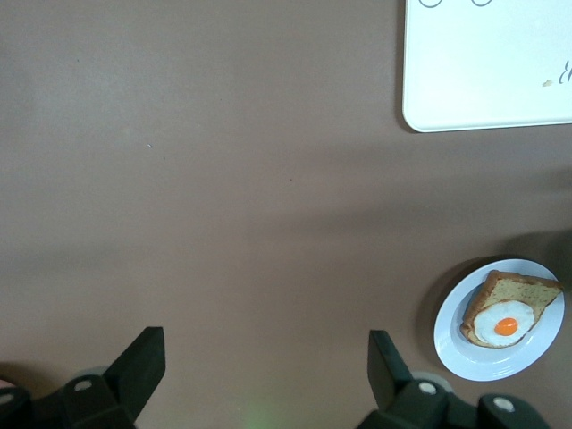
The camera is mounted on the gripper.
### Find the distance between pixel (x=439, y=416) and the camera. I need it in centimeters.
9.4 cm

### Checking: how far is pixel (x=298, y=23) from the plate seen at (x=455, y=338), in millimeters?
524 mm

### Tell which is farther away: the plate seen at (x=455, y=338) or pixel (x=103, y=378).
the plate seen at (x=455, y=338)

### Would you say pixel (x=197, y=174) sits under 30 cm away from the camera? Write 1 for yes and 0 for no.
0

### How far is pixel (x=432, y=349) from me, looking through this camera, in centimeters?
58.5 cm

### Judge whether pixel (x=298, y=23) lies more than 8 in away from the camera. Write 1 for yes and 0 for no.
1

